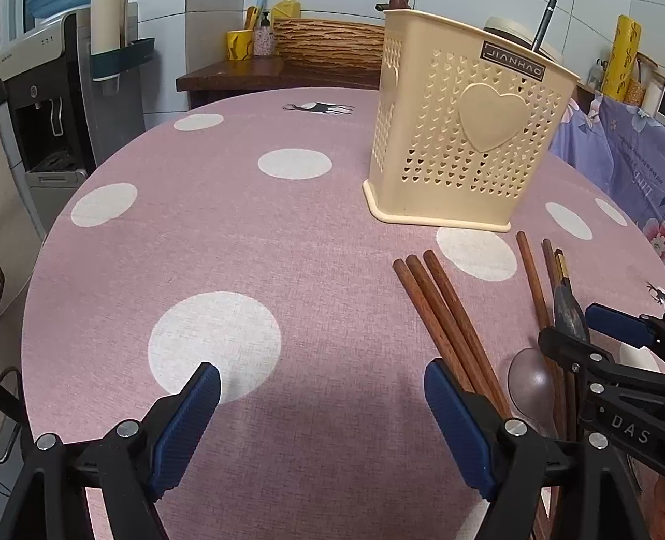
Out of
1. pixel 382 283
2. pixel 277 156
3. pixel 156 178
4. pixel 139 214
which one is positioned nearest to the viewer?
pixel 382 283

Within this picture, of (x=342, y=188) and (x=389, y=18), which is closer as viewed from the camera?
(x=389, y=18)

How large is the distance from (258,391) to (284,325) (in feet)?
0.129

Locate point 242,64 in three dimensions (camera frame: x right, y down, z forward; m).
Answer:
(-0.248, -0.580, 0.733)

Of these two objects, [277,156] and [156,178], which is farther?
[277,156]

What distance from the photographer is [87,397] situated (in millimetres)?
114

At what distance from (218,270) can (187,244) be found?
36 mm

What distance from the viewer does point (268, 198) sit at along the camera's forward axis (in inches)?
9.69

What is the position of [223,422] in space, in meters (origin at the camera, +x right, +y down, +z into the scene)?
(-0.047, 0.067, 0.122)

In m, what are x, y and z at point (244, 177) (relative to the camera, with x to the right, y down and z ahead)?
(-0.077, -0.082, 0.266)

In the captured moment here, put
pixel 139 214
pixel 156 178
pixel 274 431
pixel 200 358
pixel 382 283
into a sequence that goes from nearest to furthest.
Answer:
1. pixel 274 431
2. pixel 200 358
3. pixel 382 283
4. pixel 139 214
5. pixel 156 178

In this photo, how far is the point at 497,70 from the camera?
152 mm

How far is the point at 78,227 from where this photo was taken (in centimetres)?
20.2

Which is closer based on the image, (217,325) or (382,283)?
(217,325)

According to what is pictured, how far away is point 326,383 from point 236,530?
0.080 meters

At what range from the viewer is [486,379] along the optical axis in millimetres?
146

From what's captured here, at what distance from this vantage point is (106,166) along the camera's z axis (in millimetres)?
276

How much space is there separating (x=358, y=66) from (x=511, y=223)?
57.8 centimetres

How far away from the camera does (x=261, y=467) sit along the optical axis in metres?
0.110

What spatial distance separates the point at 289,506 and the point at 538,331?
18.1 cm

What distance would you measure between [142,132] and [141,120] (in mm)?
38

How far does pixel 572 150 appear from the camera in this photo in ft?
1.835

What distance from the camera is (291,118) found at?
392 millimetres
